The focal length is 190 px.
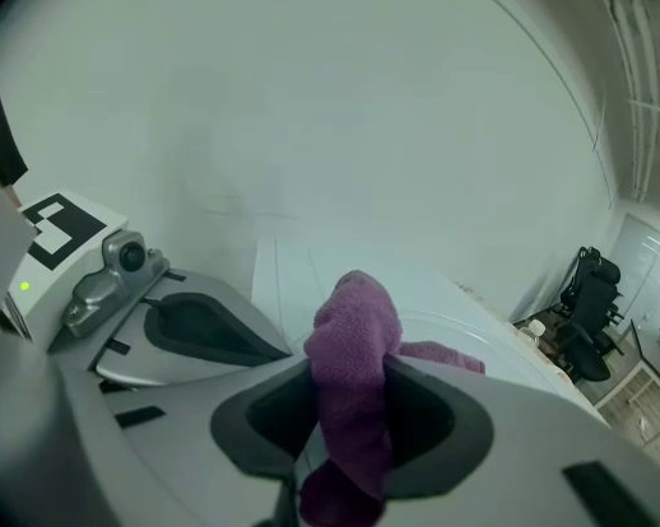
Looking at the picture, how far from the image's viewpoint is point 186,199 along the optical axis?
493 millimetres

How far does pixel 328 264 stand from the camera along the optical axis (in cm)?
28.9

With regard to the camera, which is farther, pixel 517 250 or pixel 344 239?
pixel 517 250

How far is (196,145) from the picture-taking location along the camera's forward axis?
43.1cm

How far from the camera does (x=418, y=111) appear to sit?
477 millimetres

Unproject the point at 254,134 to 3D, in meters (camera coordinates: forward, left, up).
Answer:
(0.451, 0.211, 0.345)

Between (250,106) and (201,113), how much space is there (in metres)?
0.134

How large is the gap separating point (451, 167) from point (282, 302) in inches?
29.57

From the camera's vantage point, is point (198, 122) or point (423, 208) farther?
point (423, 208)

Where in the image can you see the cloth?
[353, 362]

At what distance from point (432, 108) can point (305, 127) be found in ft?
1.391

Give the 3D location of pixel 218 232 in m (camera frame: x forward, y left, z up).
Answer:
(0.563, 0.349, 0.096)

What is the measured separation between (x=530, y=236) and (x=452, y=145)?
101.4cm

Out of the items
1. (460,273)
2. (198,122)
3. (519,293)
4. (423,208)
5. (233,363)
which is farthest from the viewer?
(519,293)

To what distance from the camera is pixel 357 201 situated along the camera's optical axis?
23.70 inches

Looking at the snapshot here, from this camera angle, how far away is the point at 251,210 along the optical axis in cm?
55.4

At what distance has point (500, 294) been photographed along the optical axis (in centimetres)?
112.9

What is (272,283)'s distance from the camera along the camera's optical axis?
0.232 metres
